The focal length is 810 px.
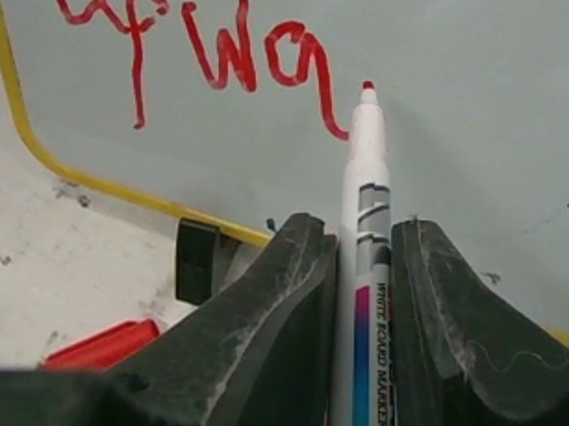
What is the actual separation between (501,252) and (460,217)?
0.052 feet

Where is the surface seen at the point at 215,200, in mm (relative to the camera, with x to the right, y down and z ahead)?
(-21, -4, 267)

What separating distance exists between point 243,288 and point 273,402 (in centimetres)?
3.9

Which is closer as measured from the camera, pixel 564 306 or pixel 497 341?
pixel 497 341

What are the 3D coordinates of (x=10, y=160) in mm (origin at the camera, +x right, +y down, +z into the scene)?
(-104, -21, 321)

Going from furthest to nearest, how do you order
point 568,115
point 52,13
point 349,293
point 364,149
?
point 52,13 → point 568,115 → point 364,149 → point 349,293

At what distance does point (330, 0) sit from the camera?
0.20 m

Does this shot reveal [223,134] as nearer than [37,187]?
Yes

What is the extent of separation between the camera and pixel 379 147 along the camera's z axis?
6.63 inches

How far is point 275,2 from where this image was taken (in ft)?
0.67

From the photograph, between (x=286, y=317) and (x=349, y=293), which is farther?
(x=349, y=293)

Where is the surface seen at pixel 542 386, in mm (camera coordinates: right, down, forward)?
(23, 15, 70)

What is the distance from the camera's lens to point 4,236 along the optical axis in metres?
0.31

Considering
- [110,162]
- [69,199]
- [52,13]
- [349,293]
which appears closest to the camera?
[349,293]

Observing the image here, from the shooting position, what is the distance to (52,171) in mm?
295

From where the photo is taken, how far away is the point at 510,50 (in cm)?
18.3

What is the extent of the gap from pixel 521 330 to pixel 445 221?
143 millimetres

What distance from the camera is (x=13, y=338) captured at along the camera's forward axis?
0.977 feet

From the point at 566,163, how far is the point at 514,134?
0.050 ft

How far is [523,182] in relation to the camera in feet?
0.68

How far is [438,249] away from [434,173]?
0.343 ft

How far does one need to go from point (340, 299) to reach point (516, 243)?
105 millimetres

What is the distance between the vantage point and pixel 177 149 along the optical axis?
0.26 metres
